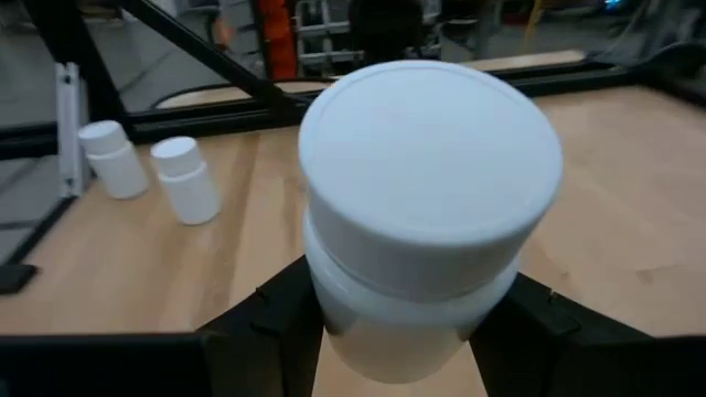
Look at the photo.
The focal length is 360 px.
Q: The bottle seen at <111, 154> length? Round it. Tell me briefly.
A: Roughly 8 centimeters at its longest.
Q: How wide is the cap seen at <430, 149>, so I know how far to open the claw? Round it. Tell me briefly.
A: About 4 centimeters across.
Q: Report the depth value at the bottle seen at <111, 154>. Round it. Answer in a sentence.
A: It's 34 centimeters away.
